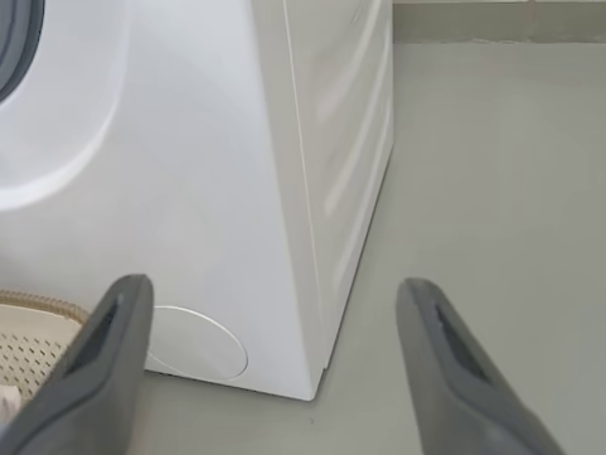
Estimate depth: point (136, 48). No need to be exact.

33 cm.

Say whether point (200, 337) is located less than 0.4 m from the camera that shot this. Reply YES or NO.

NO.

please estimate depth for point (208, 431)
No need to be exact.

54 cm.

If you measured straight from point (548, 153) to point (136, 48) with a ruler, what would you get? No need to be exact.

60 cm.

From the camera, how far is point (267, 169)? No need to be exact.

37 cm.

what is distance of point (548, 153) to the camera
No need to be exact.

79 cm.

